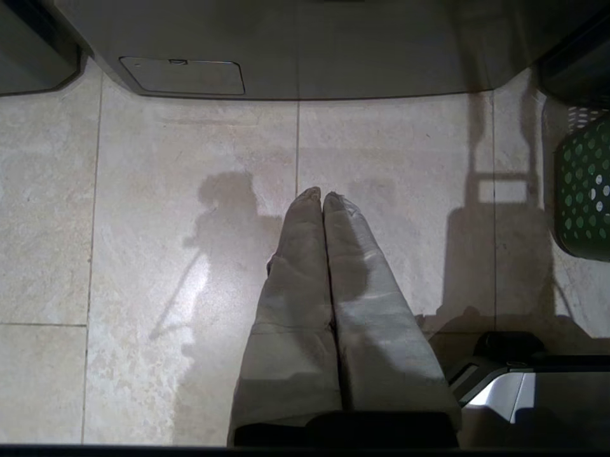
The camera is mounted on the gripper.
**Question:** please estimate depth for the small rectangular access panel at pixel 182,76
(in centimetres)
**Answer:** Looks like 59 cm.

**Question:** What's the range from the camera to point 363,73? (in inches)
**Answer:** It's about 24 in away.

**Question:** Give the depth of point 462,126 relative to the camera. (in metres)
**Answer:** 0.72 m or so.

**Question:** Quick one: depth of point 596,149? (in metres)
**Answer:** The depth is 0.60 m.

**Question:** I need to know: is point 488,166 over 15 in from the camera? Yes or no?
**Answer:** Yes.

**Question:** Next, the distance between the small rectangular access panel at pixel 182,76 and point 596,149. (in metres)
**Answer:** Around 0.59 m.

